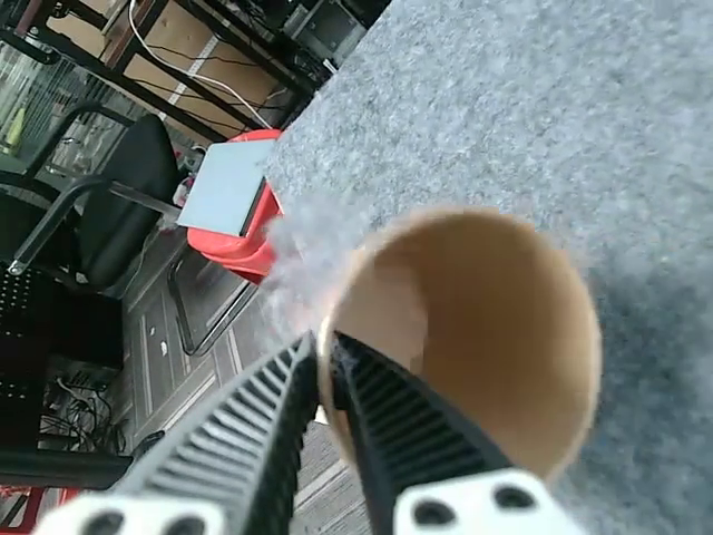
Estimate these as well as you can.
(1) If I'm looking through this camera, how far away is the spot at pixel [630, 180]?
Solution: Somewhere near 6.2 inches.
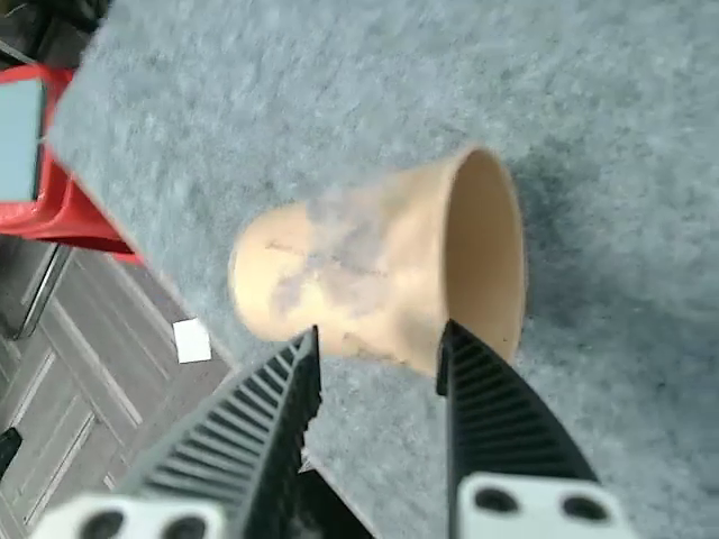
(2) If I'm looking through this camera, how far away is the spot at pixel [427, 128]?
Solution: Somewhere near 7.6 inches.
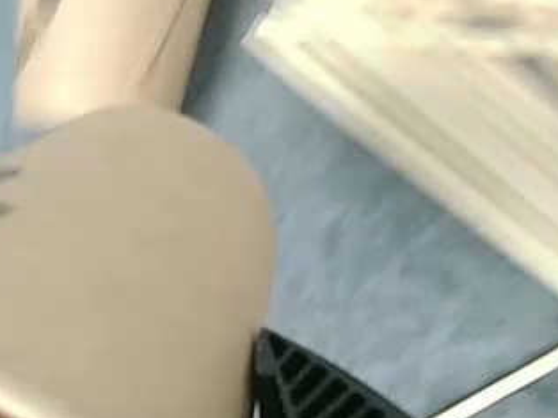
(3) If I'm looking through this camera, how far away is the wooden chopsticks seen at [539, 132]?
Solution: Somewhere near 11.2 inches.
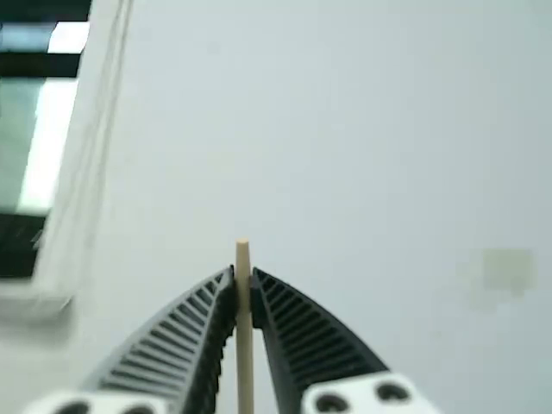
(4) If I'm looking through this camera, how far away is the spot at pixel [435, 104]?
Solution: Somewhere near 20.3 inches.
